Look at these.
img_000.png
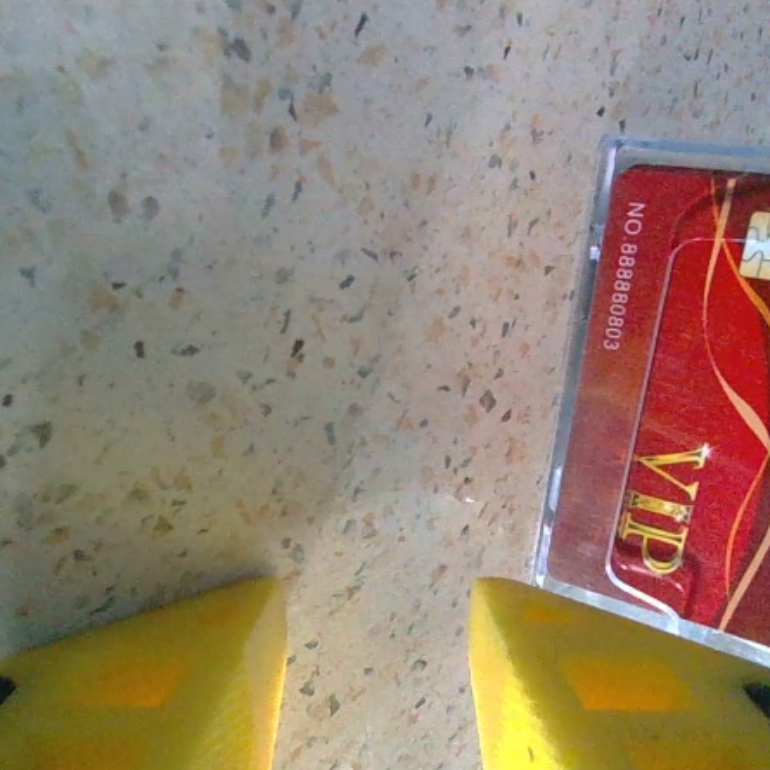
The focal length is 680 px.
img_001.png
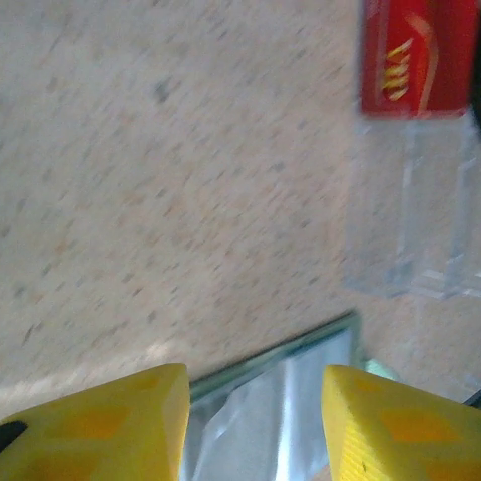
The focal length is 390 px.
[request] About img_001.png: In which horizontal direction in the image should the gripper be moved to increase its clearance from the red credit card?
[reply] left
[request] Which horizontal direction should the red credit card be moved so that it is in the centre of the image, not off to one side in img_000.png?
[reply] left
